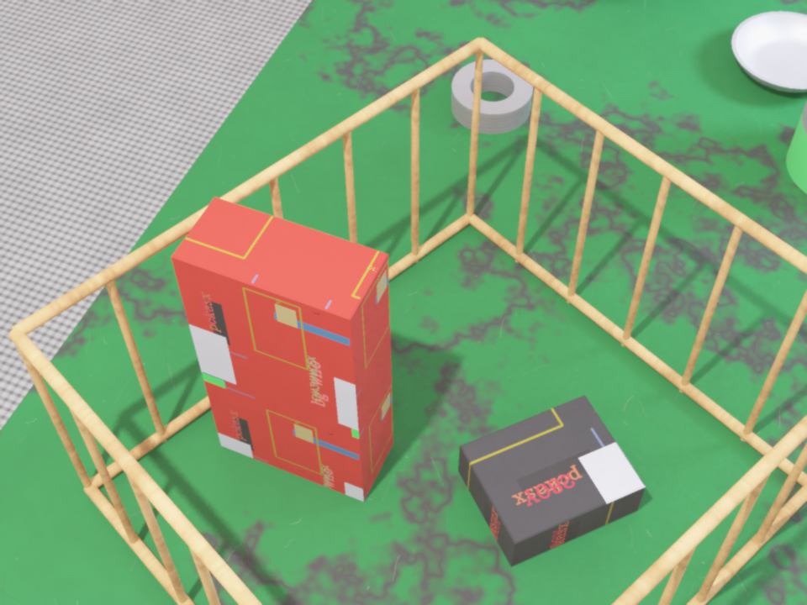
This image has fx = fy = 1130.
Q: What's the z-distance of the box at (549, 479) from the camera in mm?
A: Approx. 604 mm
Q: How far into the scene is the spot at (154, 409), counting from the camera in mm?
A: Approx. 626 mm
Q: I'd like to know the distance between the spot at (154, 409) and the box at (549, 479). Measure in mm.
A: Approx. 220 mm
